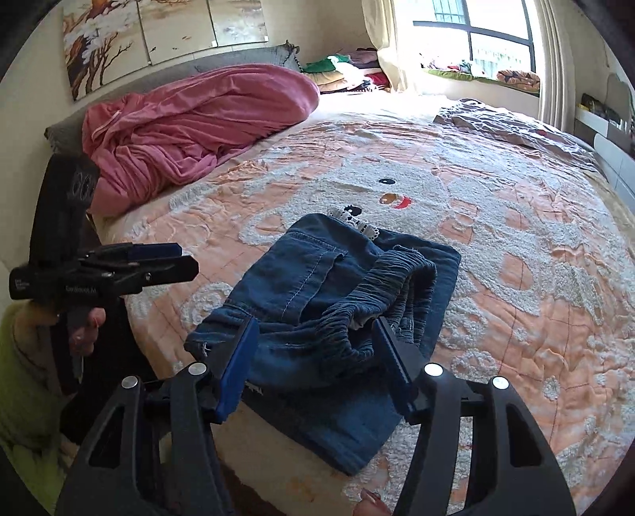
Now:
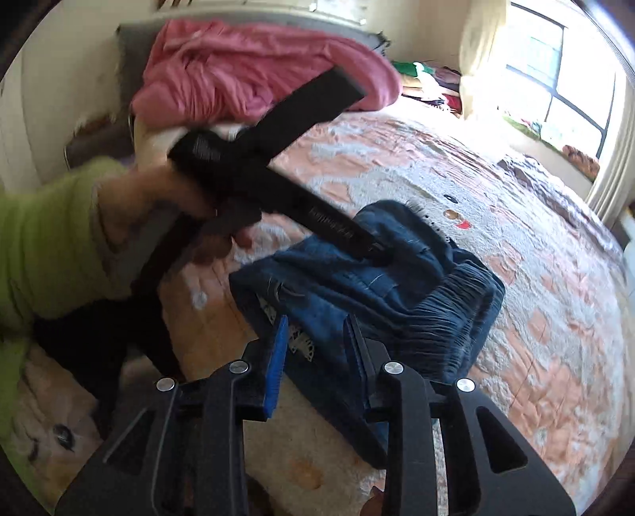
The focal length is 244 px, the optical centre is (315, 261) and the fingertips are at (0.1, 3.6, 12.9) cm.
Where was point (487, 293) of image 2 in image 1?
[414, 274]
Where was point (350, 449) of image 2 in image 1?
[324, 463]
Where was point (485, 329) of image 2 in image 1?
[436, 306]
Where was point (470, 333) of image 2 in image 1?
[413, 316]
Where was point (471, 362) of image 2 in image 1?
[430, 345]
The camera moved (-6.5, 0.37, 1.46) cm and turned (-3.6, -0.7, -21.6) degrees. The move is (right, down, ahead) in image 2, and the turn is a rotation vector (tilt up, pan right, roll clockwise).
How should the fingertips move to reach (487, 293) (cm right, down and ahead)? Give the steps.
Match in image 1: (414, 274)
Lens distortion: too large to triangulate
Depth by eye ~ 16.3 cm
Right of the camera ~ 14.2 cm
Down from the camera ~ 2.7 cm
Offset = (right, down, depth) - fingertips = (14.2, 2.7, 16.3) - (0.1, 3.6, 12.9) = (14.1, -0.9, 3.4) cm
Between the fingers? no
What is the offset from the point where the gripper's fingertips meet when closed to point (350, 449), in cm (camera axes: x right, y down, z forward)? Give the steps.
Match in image 1: (324, 463)
Lens distortion: too large to triangulate
Depth by eye ~ 12.2 cm
Right of the camera ~ 2.3 cm
Down from the camera ~ 12.2 cm
Offset = (right, down, depth) - fingertips = (2.3, 12.2, 12.2) - (0.1, 3.6, 12.9) = (2.2, 8.6, -0.7) cm
Between the fingers? no
